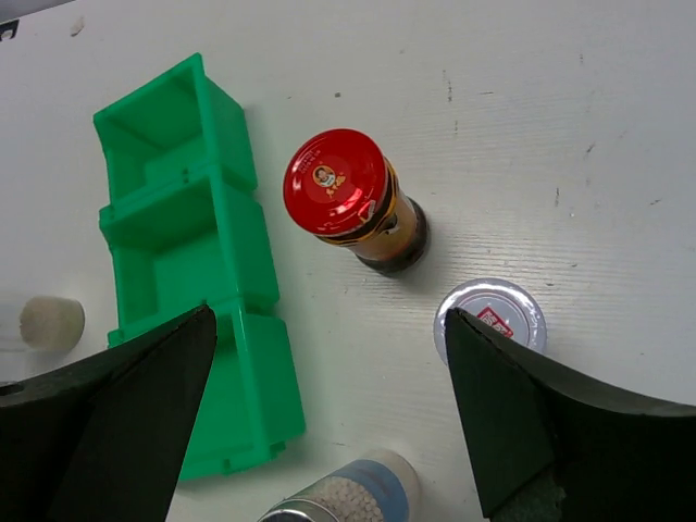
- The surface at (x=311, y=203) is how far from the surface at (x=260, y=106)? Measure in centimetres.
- 26.0 centimetres
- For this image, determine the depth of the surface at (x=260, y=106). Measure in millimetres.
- 459 millimetres
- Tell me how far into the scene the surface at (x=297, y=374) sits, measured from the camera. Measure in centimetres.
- 38.2 centimetres
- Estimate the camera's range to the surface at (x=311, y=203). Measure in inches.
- 9.9 inches
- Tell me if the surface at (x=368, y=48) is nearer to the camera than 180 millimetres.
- no
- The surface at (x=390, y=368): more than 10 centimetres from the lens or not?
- yes
